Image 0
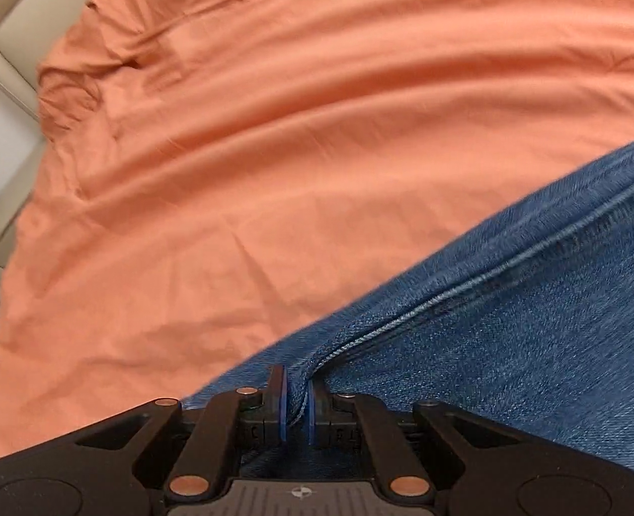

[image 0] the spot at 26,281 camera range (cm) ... 33
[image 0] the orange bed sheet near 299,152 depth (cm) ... 23
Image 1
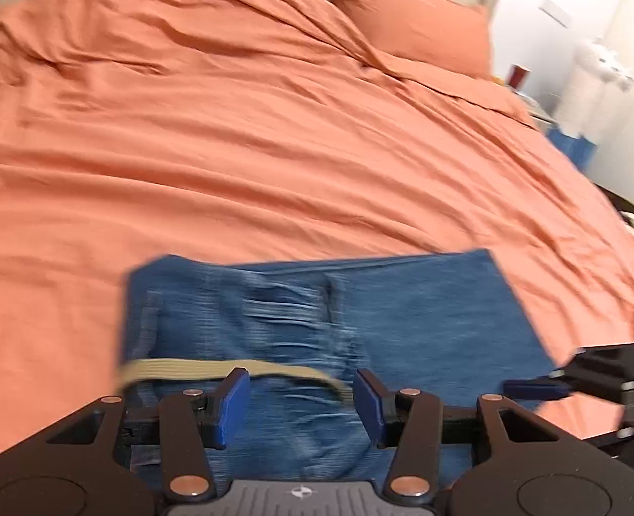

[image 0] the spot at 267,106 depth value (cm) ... 26
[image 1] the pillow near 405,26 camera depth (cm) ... 96
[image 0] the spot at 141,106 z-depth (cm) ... 39
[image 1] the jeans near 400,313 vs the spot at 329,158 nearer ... jeans near 400,313
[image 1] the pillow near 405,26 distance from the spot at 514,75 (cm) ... 89
